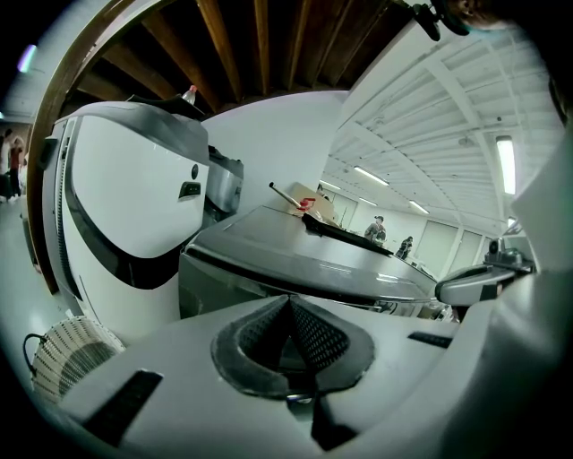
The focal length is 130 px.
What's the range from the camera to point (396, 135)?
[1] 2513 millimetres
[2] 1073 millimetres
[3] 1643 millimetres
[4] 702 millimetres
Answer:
3
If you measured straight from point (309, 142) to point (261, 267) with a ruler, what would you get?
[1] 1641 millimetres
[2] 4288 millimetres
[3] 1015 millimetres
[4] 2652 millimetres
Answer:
1
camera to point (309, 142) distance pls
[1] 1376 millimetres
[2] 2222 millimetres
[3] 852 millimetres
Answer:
1
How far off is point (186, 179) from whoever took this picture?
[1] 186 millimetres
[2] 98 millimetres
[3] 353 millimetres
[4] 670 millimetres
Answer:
3
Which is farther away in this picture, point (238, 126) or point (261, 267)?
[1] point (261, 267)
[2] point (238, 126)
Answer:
2
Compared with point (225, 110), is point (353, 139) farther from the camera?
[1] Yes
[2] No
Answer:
1
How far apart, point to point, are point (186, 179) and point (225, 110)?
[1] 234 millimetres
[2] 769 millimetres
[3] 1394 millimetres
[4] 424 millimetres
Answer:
3
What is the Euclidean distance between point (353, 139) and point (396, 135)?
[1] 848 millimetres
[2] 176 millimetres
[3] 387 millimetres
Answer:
1
